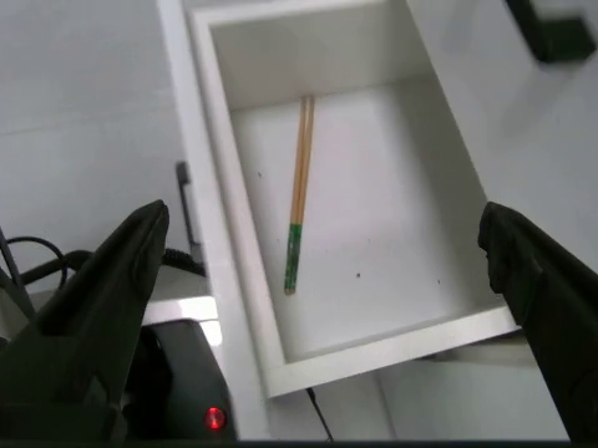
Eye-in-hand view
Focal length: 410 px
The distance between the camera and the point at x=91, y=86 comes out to 91 cm.
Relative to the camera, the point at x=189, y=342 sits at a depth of 53 cm.
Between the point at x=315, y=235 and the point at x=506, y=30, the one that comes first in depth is the point at x=506, y=30.
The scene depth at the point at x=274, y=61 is 41 cm.
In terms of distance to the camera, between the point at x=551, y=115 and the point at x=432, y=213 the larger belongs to the point at x=432, y=213.
